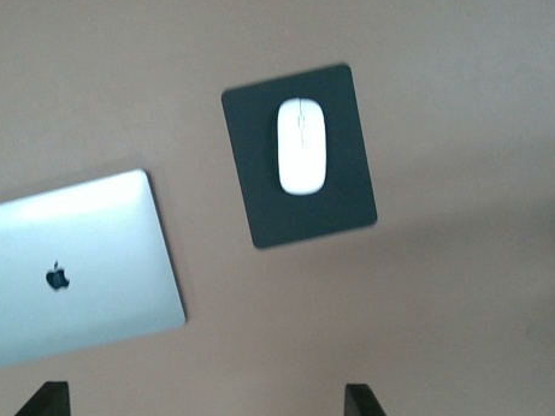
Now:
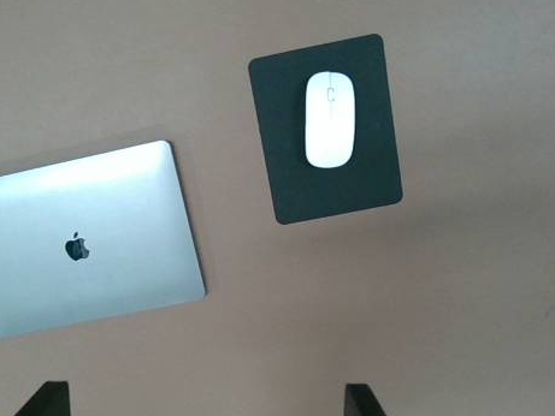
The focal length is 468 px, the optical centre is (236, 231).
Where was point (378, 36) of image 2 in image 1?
[346, 64]
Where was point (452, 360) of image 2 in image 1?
[435, 380]
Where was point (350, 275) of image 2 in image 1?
[329, 299]
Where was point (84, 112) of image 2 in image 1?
[63, 145]
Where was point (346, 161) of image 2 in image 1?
[319, 186]
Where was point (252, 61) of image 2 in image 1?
[224, 92]
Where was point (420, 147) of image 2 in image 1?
[392, 170]
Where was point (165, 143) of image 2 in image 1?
[142, 173]
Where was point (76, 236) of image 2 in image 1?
[56, 266]
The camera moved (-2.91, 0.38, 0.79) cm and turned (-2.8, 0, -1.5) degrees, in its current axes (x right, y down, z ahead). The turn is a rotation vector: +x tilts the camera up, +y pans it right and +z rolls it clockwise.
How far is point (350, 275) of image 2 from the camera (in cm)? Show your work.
In image 1: (329, 299)
Lens distortion: small
Without the rotation = (329, 299) rotated by (2.8, 0, 1.5) degrees = (327, 278)
Shift in x = 327 - 350 = -23 px
Pixels from centre = 327 - 236 = 91 px
Depth = (focal length * move right - pixels from centre * move ahead) / shift = (468 * (-2.91) - 91 * 0.79) / (-23) = (-1361.88 - 71.89) / (-23) = -1433.77 / (-23) = 62.3 cm
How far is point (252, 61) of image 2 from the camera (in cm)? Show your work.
In image 1: (224, 92)
Lens distortion: small
Without the rotation = (224, 92) rotated by (2.8, 0, 1.5) degrees = (228, 66)
Shift in x = 228 - 252 = -24 px
Pixels from centre = 228 - 236 = -8 px
Depth = (focal length * move right - pixels from centre * move ahead) / shift = (468 * (-2.91) - (-8) * 0.79) / (-24) = (-1361.88 - (-6.32)) / (-24) = -1355.56 / (-24) = 56.5 cm
